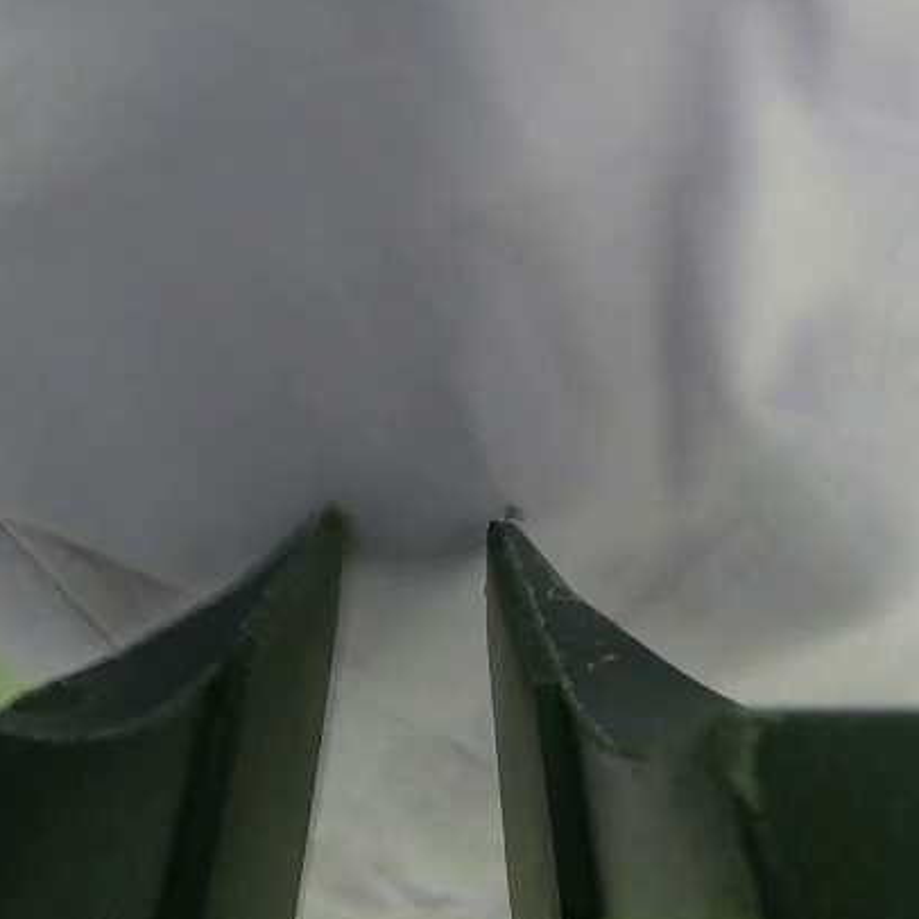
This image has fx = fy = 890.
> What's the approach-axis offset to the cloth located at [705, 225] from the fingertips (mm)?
37 mm
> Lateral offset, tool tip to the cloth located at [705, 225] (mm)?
right: 47 mm
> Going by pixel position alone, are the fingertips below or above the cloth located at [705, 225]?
below
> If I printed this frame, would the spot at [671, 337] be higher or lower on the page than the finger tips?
higher
